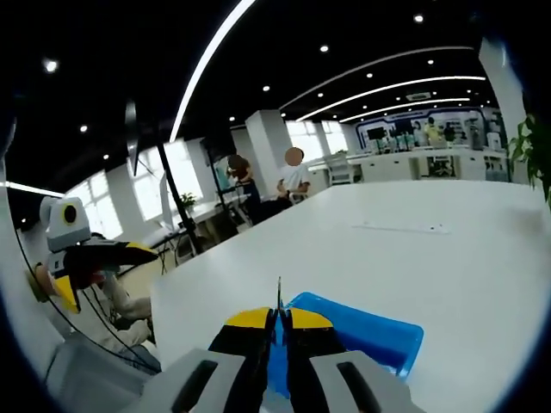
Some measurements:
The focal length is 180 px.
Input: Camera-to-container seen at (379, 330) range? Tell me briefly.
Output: That's 0.15 meters.
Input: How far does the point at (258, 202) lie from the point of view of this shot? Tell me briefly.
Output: That's 2.54 meters.
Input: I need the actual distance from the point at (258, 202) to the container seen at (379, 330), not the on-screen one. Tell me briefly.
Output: It's about 2.45 meters.
